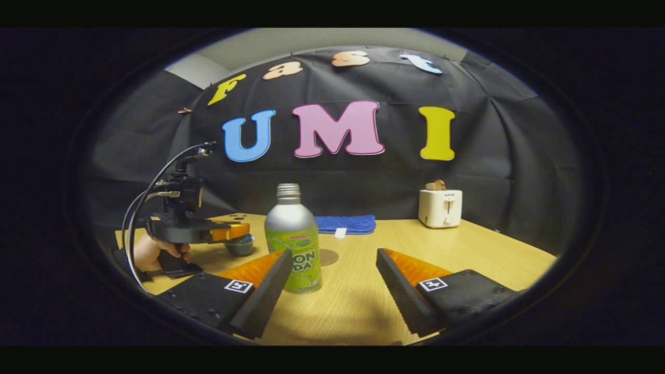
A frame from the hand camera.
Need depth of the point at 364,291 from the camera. Approximately 0.196 m.
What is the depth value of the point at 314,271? The depth is 0.184 m.
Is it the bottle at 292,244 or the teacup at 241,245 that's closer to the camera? I'd say the bottle.
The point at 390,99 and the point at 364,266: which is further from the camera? The farther one is the point at 390,99.
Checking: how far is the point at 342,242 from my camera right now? Somewhere near 0.417 m.
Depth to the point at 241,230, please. Roughly 0.281 m from the viewpoint.
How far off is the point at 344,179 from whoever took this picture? The camera is 0.623 m from the point at 344,179.
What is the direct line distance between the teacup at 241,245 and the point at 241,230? Approximately 0.034 m.
